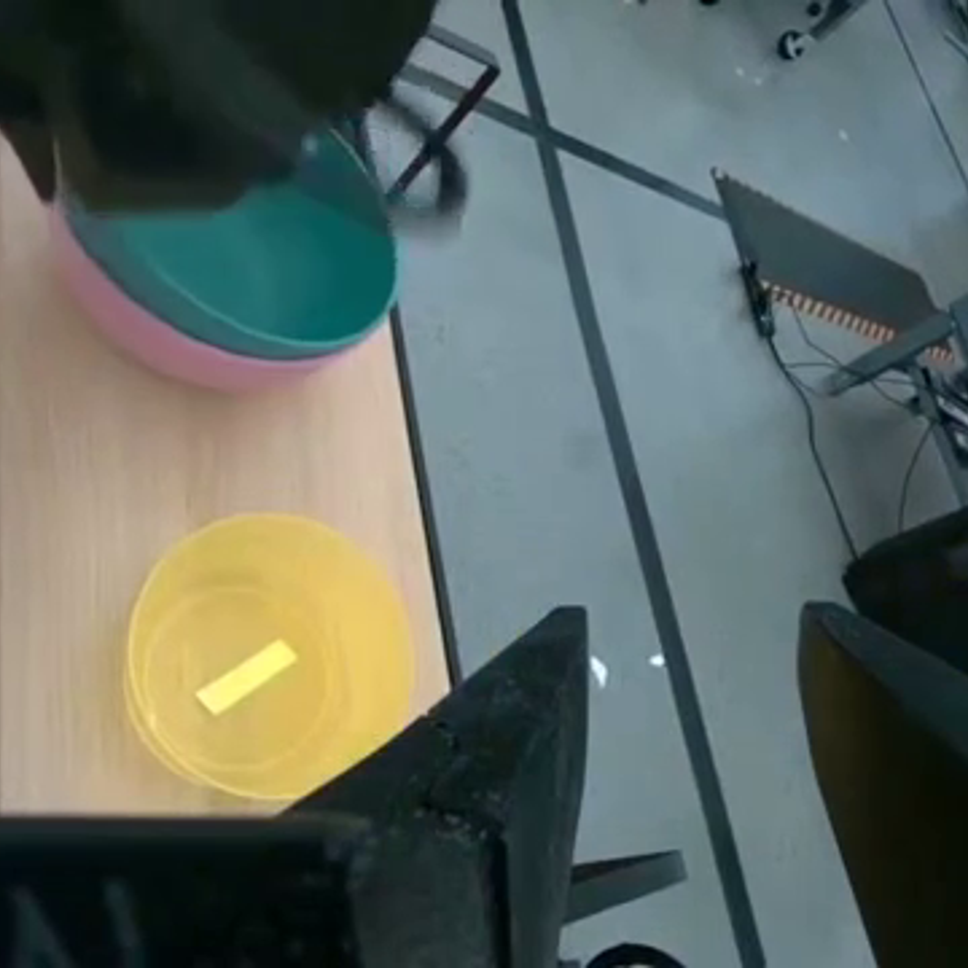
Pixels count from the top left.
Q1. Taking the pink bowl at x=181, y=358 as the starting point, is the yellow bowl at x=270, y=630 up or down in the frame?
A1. Down.

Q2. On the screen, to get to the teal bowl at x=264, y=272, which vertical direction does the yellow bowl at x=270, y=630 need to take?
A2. Up.

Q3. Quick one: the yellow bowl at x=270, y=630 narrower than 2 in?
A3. No.

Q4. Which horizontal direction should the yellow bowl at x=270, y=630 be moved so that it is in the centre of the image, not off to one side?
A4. Right.

